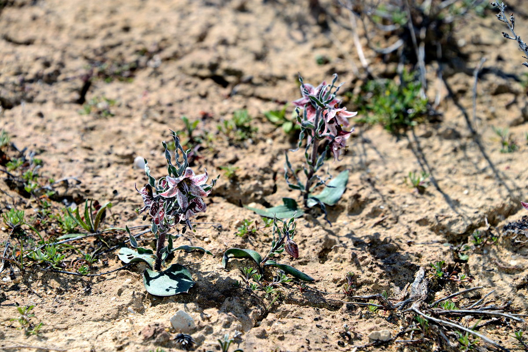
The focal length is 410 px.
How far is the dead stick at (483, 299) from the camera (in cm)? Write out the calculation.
Endpoints: (470, 308), (494, 290)
Real size ≈ 19.8 cm
Apparent size = sqrt((494 - 470)^2 + (308 - 290)^2) = 30 px
Depth = focal length * real size / apparent size = 410 * 19.8 / 30 = 270.6 cm
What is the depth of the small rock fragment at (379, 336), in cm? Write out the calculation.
Endpoints: (367, 335), (390, 335)
Real size ≈ 14.1 cm
Apparent size = 390 - 367 = 23 px
Depth = focal length * real size / apparent size = 410 * 14.1 / 23 = 251.3 cm
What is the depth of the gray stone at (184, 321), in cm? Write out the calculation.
Endpoints: (174, 314), (191, 331)
Real size ≈ 14.6 cm
Apparent size = sqrt((191 - 174)^2 + (331 - 314)^2) = 24 px
Depth = focal length * real size / apparent size = 410 * 14.6 / 24 = 249.4 cm
